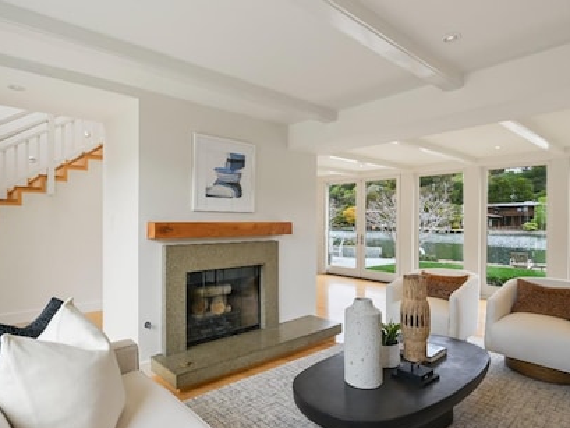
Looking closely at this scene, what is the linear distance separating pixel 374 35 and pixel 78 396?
2.16m

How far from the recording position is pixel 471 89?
2.73 meters

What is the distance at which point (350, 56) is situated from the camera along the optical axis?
8.35 ft

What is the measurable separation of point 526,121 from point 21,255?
5922mm

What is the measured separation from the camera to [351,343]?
196 centimetres

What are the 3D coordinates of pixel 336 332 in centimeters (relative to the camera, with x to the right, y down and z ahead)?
(55, 127, 392)

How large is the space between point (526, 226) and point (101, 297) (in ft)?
20.9

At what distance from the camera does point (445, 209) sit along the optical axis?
261 inches

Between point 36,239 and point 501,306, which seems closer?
point 501,306

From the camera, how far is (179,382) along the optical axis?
2717 millimetres

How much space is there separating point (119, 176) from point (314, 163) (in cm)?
221

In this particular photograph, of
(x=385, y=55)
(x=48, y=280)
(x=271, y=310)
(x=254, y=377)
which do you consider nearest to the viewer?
(x=385, y=55)

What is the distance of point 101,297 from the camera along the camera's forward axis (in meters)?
5.04

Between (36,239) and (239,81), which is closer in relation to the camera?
(239,81)

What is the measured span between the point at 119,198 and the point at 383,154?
13.4 feet

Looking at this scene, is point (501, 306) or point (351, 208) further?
point (351, 208)

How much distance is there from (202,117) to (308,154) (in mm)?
1444

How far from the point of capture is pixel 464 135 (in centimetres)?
459

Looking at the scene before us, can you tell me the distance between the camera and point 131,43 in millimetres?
2355

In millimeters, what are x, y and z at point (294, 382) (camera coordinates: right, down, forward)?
(53, 924, 1996)

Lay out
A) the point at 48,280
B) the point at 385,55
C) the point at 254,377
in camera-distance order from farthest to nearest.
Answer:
the point at 48,280 → the point at 254,377 → the point at 385,55

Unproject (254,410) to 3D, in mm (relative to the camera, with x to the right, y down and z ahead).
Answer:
(-206, 1321, 2445)

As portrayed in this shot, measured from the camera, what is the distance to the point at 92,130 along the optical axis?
17.5 feet
